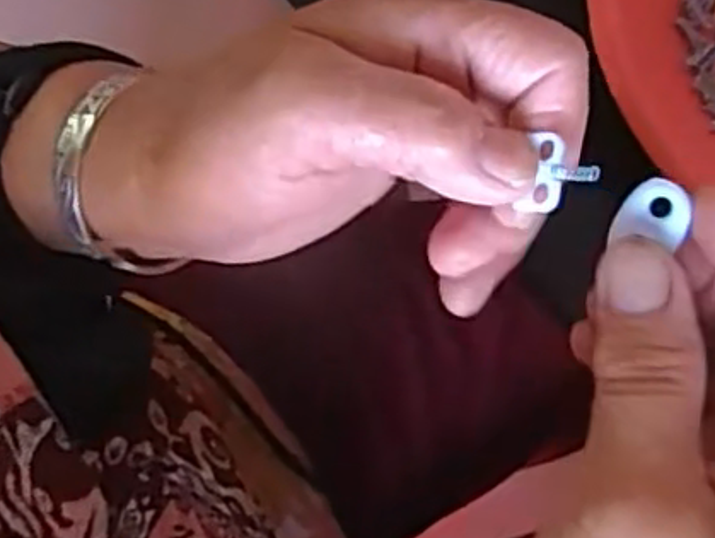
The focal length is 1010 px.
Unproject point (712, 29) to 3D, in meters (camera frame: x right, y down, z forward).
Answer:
(0.114, -0.077, 0.311)

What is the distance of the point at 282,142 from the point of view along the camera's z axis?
21.7cm

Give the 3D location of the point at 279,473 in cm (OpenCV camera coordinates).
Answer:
(-2.8, 7.6, 39.6)

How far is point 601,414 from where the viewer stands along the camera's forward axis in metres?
0.209

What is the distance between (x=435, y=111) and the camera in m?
0.214

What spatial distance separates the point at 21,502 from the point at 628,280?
0.474 feet

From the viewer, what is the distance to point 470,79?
23.0 cm

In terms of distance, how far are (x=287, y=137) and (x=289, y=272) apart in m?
0.258

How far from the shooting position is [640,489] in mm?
198

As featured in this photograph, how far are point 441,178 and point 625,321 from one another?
0.167 ft

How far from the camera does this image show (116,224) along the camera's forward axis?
259 millimetres

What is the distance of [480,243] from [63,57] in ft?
0.402

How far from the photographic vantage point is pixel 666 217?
224 millimetres

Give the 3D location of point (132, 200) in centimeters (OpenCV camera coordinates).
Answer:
(-5.2, -1.7, 24.7)

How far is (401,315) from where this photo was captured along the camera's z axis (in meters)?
0.492

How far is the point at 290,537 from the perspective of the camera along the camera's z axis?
38.1cm
